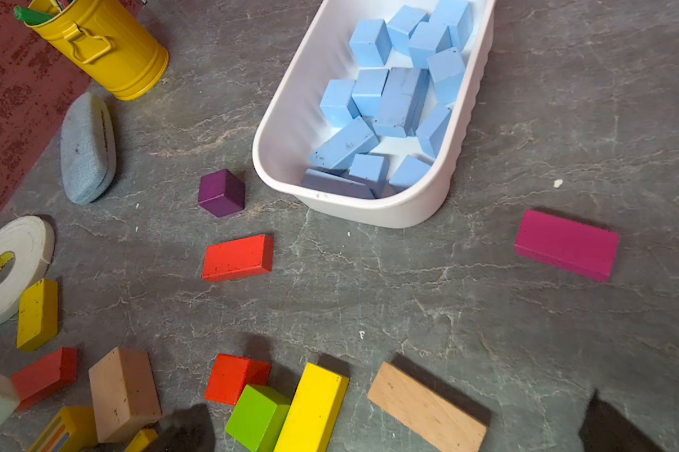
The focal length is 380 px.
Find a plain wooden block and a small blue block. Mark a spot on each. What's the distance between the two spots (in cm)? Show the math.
Plain wooden block: at (401, 395), depth ≈ 24.4 cm
Small blue block: at (405, 20), depth ≈ 36.6 cm
Gap in the image plane ≈ 28.4 cm
Depth gap = 36.6 - 24.4 = 12.2 cm
Distance = √(gap in the image plane² + depth gap²) = √(28.4² + 12.2²) = 30.9 cm
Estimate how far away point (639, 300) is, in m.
0.240
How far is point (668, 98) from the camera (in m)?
0.290
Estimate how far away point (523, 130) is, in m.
0.316
